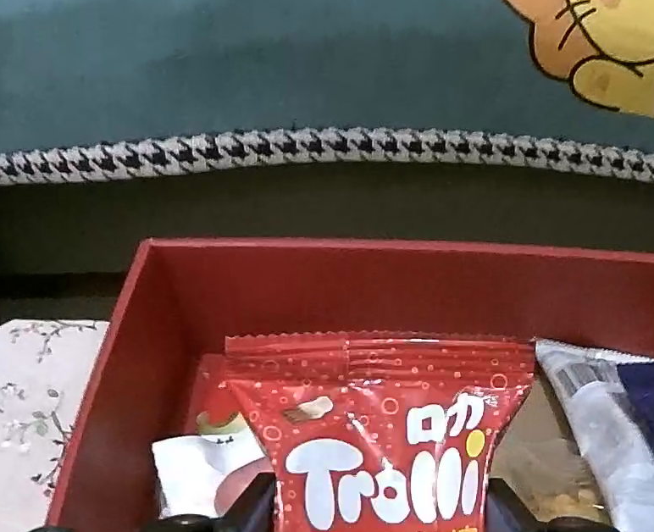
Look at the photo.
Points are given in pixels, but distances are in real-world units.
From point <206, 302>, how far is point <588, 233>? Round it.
14 inches
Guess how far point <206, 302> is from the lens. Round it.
11 inches
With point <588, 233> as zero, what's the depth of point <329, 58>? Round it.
-4 inches
